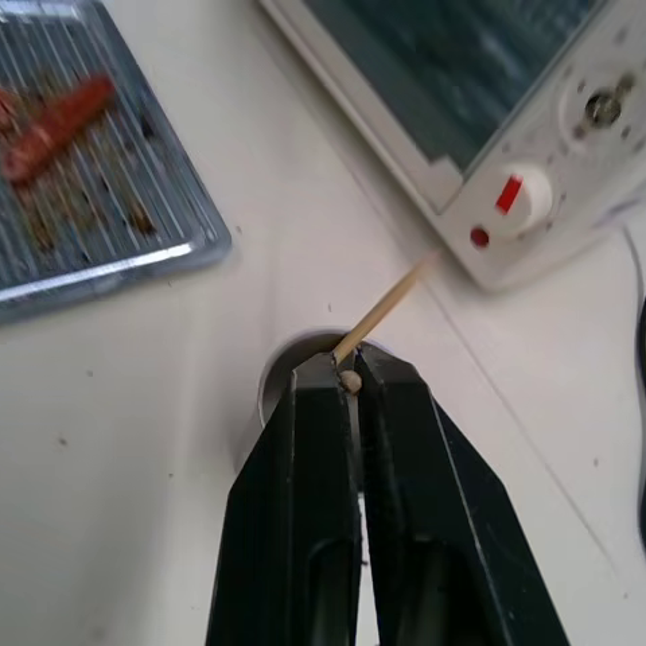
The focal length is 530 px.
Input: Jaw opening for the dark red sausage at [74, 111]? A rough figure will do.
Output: Around 2 centimetres, I'd say.
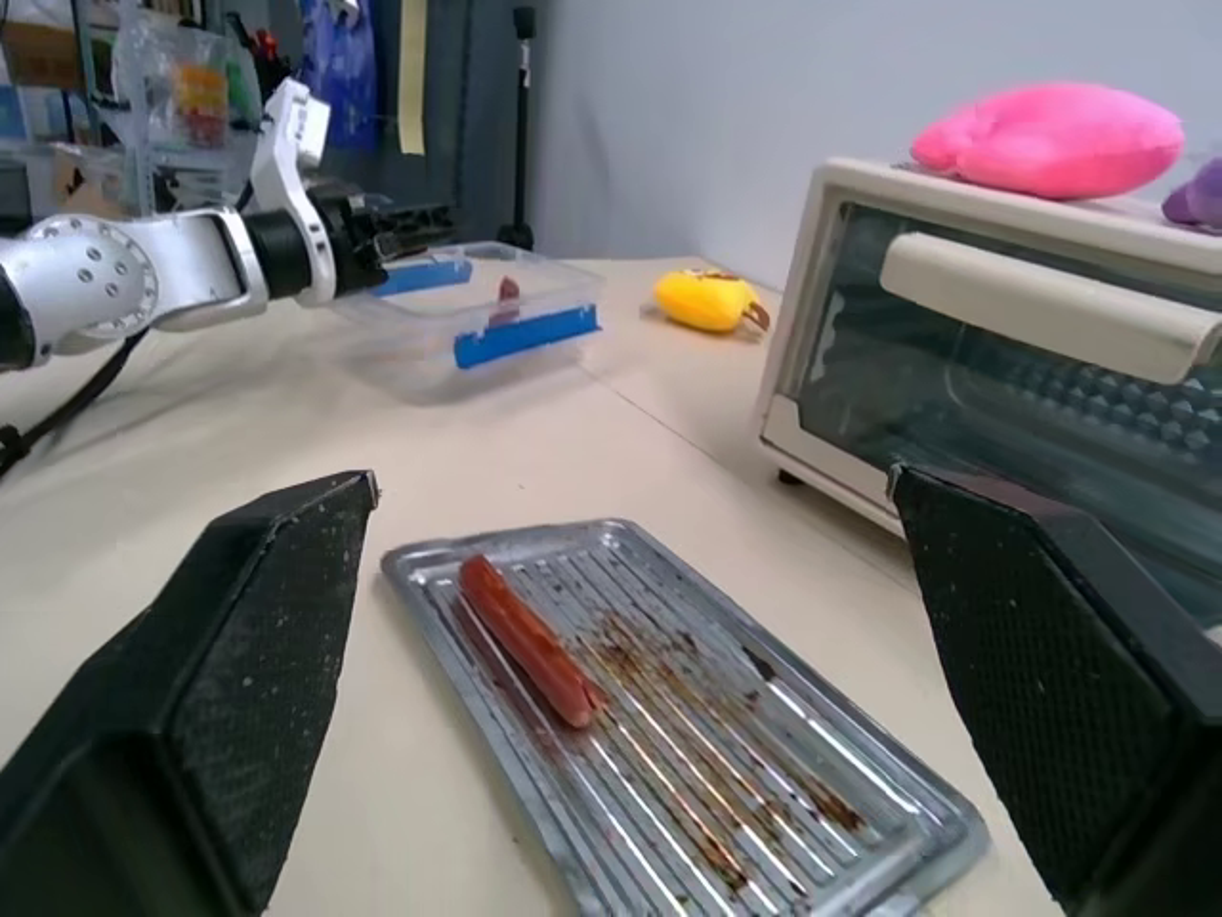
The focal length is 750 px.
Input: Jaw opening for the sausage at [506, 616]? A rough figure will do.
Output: Around 2 centimetres, I'd say.
